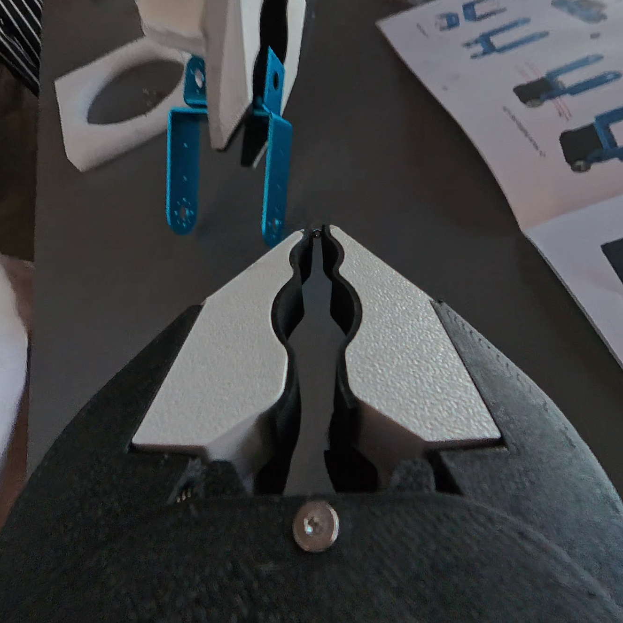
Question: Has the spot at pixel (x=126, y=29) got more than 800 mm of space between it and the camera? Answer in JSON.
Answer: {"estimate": false}

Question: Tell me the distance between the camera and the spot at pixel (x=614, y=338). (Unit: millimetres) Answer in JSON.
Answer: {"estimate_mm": 143}

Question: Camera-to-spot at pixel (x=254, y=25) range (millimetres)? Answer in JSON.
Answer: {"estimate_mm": 152}

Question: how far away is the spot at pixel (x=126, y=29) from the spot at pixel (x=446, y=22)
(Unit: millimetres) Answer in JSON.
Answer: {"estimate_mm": 301}

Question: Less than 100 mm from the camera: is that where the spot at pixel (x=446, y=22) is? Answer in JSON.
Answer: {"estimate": false}

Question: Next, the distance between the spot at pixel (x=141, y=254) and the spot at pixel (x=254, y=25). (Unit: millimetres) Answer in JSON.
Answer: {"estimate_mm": 136}

